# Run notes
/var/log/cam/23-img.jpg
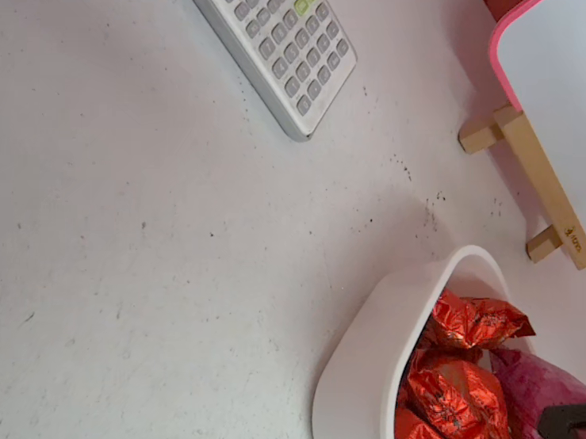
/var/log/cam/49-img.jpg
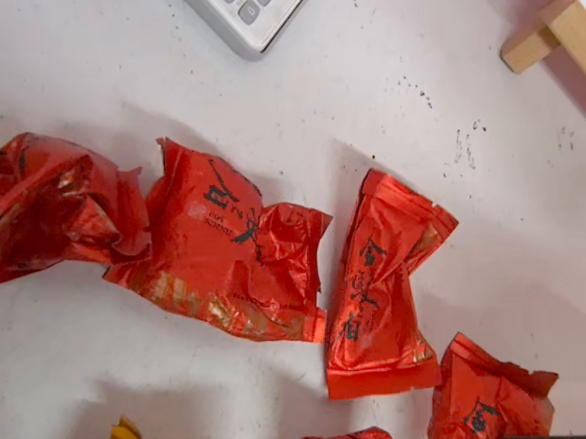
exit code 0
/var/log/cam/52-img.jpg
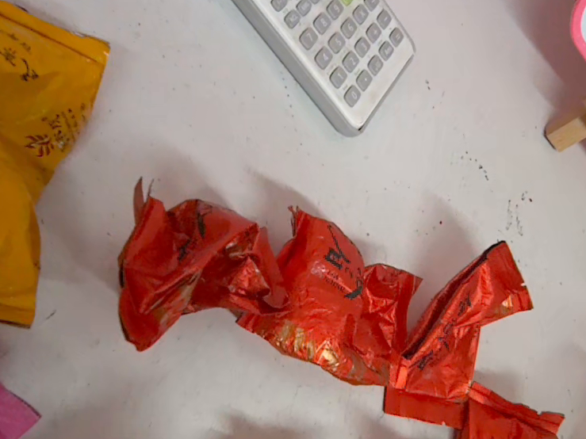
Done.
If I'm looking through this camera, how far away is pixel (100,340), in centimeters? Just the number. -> 19.9
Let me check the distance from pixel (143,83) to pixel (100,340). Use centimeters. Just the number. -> 10.3
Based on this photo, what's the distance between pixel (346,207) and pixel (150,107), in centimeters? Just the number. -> 10.8
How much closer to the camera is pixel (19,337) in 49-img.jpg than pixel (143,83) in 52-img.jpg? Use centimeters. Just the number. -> 5.1
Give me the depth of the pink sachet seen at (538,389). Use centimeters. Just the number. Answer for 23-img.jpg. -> 30.0
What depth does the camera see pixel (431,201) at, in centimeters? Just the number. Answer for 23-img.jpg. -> 41.5
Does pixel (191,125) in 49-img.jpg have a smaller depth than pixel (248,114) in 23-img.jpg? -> Yes.
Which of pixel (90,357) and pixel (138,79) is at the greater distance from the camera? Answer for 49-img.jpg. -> pixel (138,79)
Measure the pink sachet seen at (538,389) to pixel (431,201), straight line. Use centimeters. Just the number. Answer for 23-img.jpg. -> 16.0
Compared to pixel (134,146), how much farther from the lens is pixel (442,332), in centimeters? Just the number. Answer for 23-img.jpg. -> 6.8
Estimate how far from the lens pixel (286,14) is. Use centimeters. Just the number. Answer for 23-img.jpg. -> 30.1
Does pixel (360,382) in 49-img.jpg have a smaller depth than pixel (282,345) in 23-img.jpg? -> Yes.
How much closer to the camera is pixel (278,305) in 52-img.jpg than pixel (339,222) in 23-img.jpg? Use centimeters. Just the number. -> 13.5
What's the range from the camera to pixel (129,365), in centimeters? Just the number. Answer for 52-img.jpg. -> 20.3
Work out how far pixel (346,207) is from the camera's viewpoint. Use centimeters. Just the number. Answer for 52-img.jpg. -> 28.2
